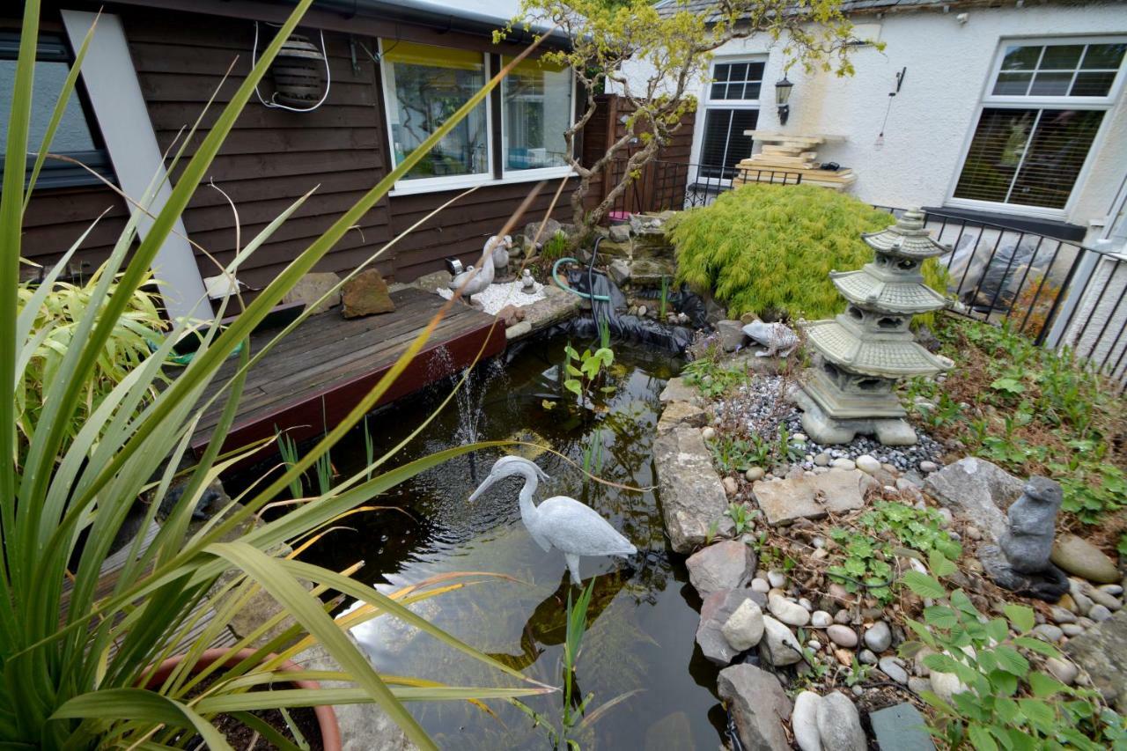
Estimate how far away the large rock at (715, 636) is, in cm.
187.0
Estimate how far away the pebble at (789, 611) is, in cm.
183.5
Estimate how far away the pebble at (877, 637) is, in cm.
169.6
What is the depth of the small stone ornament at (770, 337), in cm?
338.9
